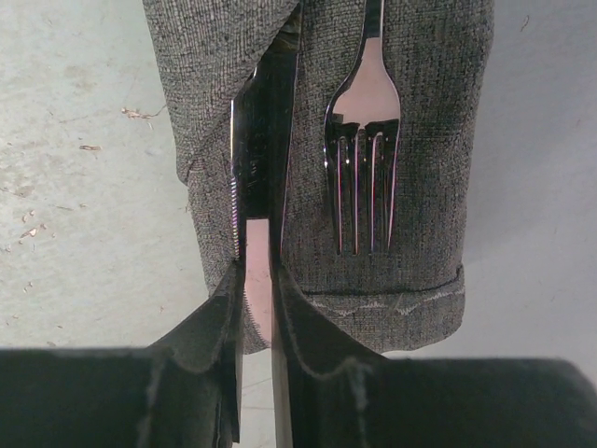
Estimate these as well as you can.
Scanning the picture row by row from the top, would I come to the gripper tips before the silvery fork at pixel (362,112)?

No.

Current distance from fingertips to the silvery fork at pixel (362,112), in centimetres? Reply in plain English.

That's about 6.7 cm.

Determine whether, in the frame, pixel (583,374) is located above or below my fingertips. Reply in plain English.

Pixel (583,374) appears below the fingertips in the frame.

